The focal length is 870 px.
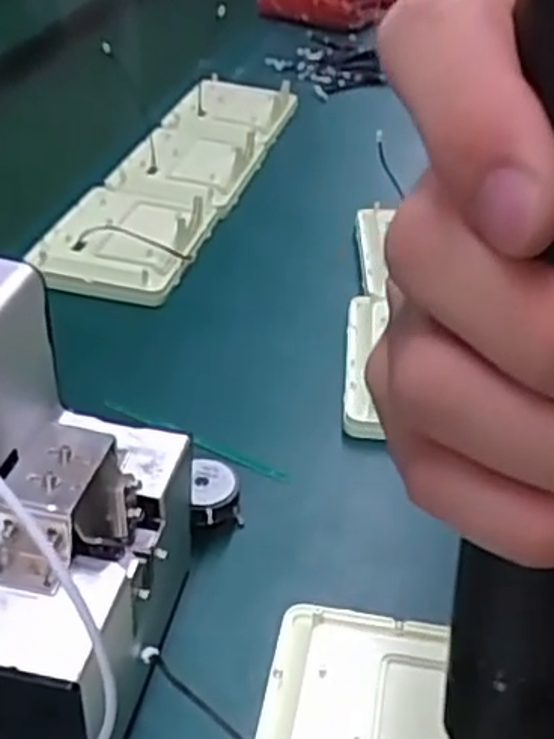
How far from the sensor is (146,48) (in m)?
1.50

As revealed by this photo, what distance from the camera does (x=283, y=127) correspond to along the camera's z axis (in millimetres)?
867

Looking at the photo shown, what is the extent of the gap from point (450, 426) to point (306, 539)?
275 millimetres

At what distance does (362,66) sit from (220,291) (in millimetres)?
493

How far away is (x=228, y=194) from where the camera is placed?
0.70m

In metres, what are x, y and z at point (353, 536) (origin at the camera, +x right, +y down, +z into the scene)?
(0.039, 0.084, 0.425)

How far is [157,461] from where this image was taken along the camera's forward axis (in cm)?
33.9

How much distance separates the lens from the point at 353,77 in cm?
96.9

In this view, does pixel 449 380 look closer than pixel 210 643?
Yes

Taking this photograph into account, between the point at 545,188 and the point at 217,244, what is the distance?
1.732ft

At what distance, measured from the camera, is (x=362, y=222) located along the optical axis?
67.6 cm

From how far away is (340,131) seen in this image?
947mm

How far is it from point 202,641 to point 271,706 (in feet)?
0.17

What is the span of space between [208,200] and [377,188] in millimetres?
319

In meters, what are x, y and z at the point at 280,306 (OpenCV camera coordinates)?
(0.004, -0.043, 0.627)

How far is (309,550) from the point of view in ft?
1.36

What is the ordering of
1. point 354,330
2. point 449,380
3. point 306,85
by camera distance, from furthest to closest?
1. point 306,85
2. point 354,330
3. point 449,380

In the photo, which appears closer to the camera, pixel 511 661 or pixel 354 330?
pixel 511 661

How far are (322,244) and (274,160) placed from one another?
5.39 inches

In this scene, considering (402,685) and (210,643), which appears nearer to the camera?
(402,685)

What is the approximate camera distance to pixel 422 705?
324 mm

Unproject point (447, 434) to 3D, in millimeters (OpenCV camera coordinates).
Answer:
(31, 12, 156)

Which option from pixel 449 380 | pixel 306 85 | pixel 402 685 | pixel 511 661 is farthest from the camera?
pixel 306 85
